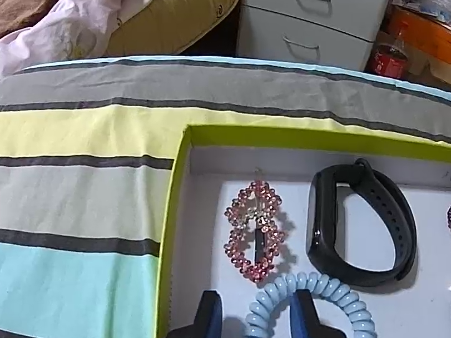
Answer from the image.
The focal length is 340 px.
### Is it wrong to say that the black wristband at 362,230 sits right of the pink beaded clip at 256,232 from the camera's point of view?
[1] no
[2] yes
1

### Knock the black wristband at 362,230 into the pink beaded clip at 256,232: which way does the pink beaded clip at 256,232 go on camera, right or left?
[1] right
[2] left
2

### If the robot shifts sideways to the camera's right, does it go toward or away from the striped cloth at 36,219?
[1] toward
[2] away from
2

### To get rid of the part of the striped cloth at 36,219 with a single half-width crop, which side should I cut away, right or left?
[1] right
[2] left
2

